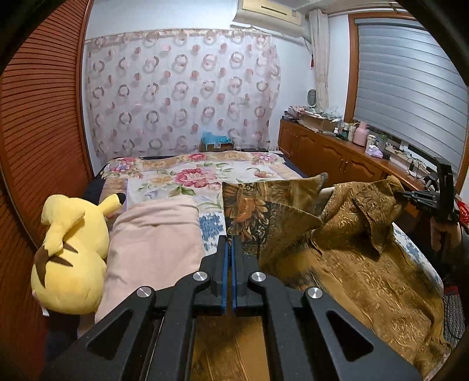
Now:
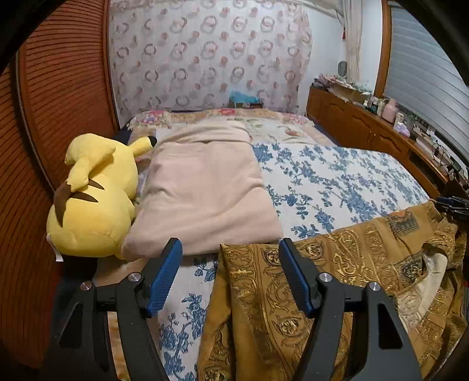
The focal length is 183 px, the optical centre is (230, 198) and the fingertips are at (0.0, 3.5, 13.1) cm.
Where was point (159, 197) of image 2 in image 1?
[116, 285]
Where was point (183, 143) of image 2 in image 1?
[135, 225]
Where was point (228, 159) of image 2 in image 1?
[173, 245]
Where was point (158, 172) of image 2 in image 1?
[114, 259]
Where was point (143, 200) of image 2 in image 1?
[106, 283]
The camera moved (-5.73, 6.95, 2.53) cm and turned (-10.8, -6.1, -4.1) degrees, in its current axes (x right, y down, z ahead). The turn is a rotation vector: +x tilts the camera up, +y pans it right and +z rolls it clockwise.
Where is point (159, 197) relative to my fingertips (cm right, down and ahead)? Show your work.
In image 1: (116, 285)
Lens distortion: too large to triangulate
Depth ≈ 20.6 cm
Right of the camera ≈ -8.5 cm
Down from the camera ≈ -0.1 cm
Offset = (right, down, depth) − fingertips = (-8.5, -0.1, 20.6) − (0.0, 3.5, 13.1) = (-8.5, -3.6, 7.5) cm
Would closing now pinch that exact spot? no
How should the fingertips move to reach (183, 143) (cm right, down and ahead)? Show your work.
In image 1: (135, 225)
Lens distortion: too large to triangulate
Depth ≈ 27.7 cm
Right of the camera ≈ -7.6 cm
Down from the camera ≈ -8.9 cm
Offset = (right, down, depth) − fingertips = (-7.6, -8.9, 27.7) − (0.0, 3.5, 13.1) = (-7.6, -12.4, 14.6) cm
Would closing now pinch that exact spot? no
